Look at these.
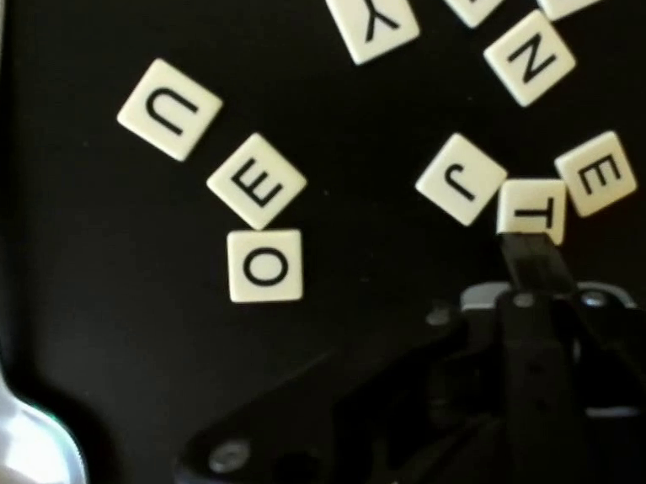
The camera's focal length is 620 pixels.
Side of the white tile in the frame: left.
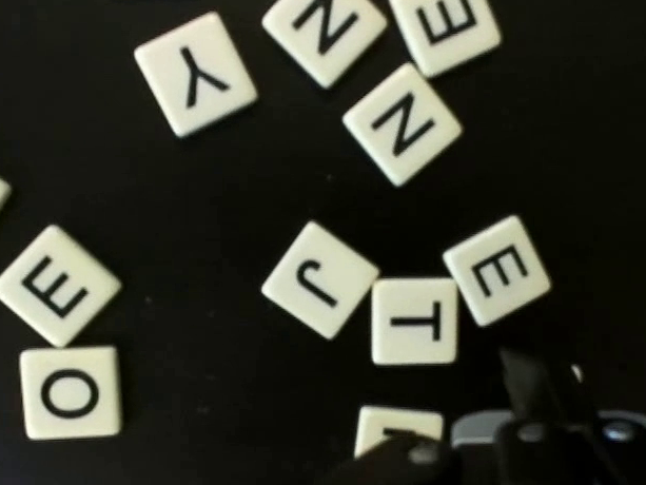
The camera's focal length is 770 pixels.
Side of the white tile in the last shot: left.
